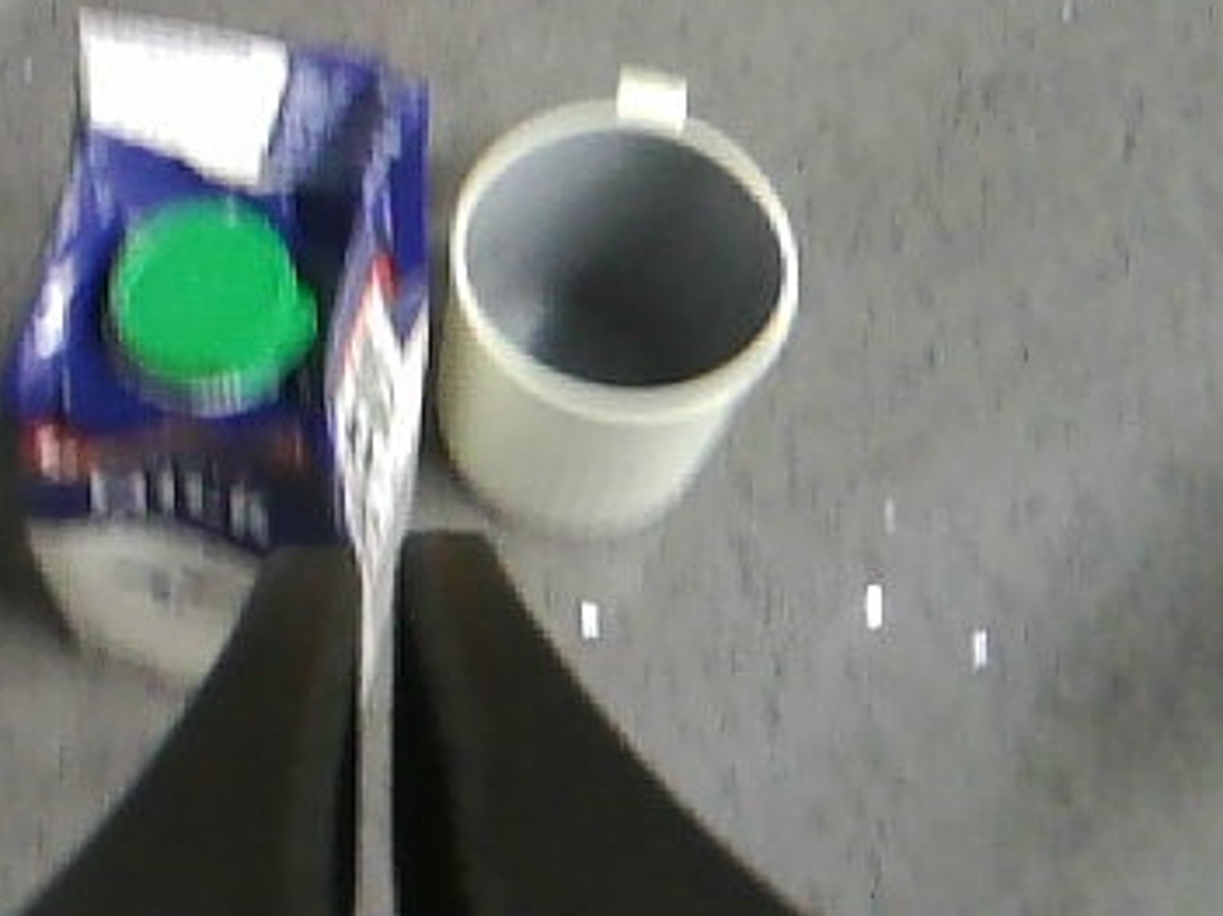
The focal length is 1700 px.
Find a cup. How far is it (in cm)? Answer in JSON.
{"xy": [541, 409], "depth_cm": 39.8}
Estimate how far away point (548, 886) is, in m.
0.07
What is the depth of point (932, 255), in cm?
50.6
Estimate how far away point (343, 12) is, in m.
0.56
